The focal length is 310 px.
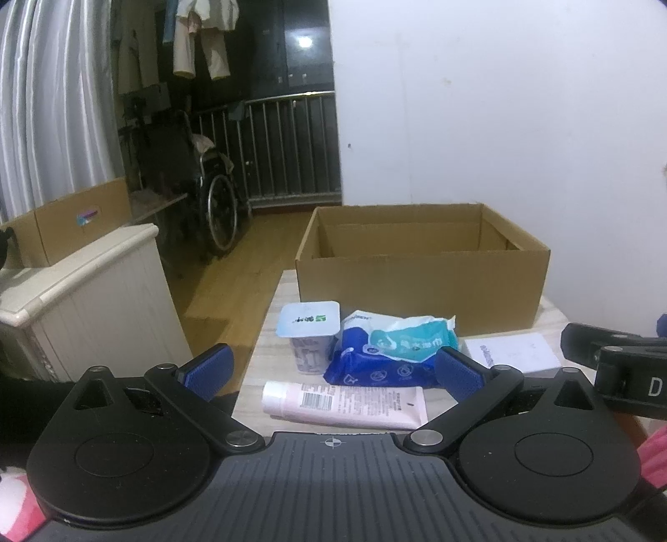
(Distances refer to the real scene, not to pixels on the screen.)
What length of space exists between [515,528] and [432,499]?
0.057 ft

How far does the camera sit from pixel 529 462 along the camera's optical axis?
0.052 meters

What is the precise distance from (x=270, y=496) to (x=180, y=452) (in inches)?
0.93

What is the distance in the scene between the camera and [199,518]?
0.130 ft

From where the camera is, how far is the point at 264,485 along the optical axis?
0.167 feet

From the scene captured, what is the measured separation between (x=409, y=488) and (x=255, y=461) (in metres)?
0.032

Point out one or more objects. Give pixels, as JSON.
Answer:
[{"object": "blue wipes pack", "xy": [375, 366]}, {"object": "pink tube", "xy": [346, 403]}, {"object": "teal pack", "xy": [406, 339]}, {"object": "yogurt cup", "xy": [310, 334]}]

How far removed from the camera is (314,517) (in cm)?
4.4

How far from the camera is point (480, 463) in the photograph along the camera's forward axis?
0.180 feet

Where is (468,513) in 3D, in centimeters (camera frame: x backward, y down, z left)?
(-4.3, 4.0, -2.2)

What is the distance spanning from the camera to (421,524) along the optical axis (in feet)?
0.138

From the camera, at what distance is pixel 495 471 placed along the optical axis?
0.169ft

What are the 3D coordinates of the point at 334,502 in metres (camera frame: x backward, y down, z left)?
(-0.048, 0.038, 0.002)

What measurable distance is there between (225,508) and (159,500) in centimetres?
1.3

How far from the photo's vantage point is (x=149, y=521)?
36 mm
